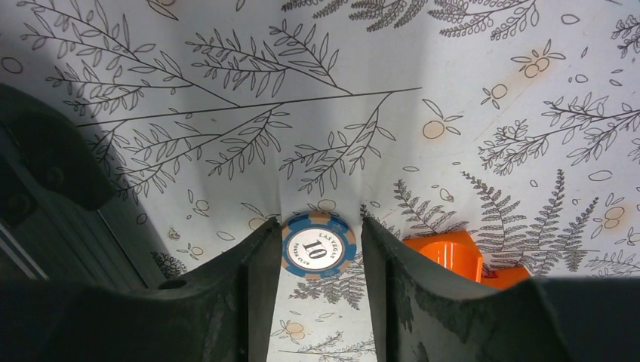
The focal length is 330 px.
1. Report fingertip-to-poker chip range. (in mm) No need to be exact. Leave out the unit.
11
